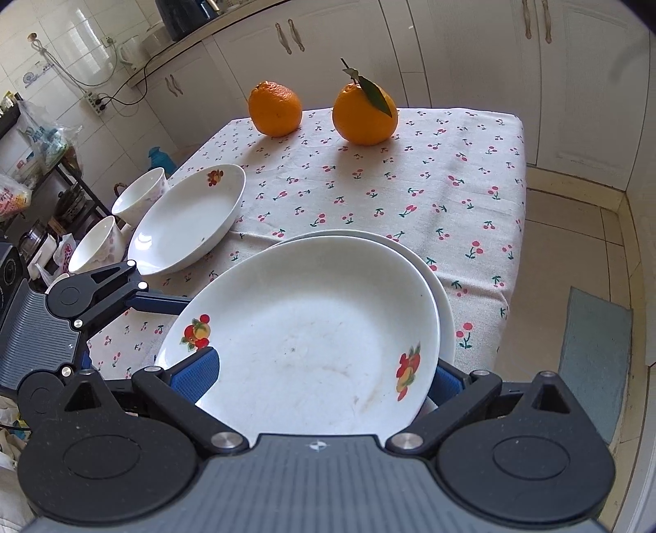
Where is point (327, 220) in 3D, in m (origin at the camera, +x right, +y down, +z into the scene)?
(0.010, -0.060, 0.294)

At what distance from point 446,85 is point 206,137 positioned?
1.393 m

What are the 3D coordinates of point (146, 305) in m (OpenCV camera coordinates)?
(-0.132, 0.019, 0.210)

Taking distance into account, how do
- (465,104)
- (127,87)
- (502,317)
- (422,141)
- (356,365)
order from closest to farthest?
(356,365) < (502,317) < (422,141) < (465,104) < (127,87)

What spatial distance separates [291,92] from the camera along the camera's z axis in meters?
0.409

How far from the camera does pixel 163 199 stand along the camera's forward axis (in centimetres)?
39.2

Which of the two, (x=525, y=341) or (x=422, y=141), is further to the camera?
(x=525, y=341)

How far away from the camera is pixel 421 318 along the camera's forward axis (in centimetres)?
13.7

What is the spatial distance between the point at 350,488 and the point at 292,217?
0.290 m

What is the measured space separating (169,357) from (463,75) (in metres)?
1.028

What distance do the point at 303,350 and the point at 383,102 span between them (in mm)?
274

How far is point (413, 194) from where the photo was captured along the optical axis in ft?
0.910

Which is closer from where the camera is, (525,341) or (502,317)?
(502,317)

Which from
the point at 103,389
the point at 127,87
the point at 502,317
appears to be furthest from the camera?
the point at 127,87

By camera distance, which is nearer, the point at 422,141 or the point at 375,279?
the point at 375,279

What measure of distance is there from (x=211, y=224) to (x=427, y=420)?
0.350m

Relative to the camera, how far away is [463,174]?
273 millimetres

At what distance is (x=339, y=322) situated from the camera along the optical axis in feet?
0.573

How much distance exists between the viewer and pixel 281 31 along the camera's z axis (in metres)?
0.843

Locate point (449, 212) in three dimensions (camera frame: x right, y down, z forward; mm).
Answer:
(117, -61, 250)

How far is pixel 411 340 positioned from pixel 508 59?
95.0 centimetres

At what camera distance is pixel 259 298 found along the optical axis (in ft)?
0.663

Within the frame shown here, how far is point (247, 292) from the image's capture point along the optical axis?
202 millimetres
